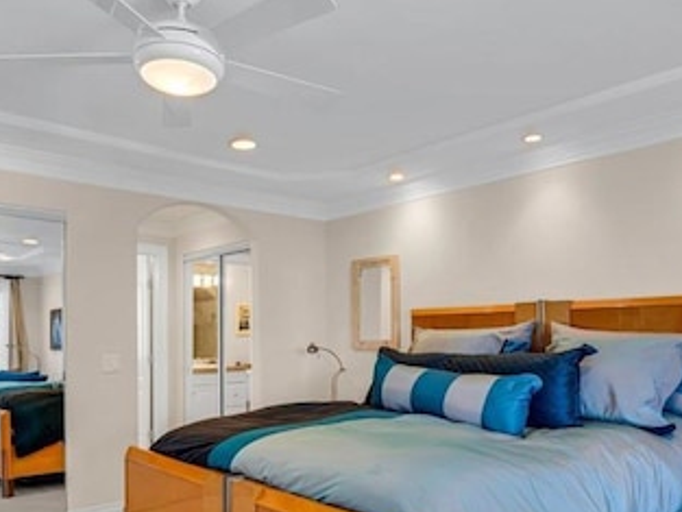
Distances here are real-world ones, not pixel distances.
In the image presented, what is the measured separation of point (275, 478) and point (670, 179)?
2.77 metres

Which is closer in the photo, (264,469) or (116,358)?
(264,469)

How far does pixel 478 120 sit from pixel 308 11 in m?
1.99

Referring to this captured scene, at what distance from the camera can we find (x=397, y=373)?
358cm

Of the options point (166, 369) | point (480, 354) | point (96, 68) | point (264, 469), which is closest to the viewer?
point (264, 469)

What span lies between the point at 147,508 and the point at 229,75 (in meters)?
2.09

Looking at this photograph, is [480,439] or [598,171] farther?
[598,171]

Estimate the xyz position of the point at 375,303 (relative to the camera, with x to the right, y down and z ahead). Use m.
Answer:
(0.28, 0.42, 5.14)

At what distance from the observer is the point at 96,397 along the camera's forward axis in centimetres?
411

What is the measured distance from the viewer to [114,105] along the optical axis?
338cm

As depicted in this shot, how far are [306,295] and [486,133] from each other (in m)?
2.25

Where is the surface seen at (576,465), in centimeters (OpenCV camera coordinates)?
(88, 79, 225)

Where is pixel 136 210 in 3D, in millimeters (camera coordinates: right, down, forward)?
(-1494, -310, 4509)

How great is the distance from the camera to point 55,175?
4152 millimetres

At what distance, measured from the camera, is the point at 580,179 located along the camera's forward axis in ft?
13.1

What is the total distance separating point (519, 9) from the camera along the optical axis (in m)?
2.54

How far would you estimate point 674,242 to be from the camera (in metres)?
3.53

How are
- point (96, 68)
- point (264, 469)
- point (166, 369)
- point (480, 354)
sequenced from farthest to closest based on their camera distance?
point (166, 369), point (480, 354), point (96, 68), point (264, 469)

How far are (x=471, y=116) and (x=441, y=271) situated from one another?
1.37 meters

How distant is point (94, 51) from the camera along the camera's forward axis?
279cm

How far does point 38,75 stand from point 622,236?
326 cm

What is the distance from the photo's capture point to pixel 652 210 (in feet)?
11.9
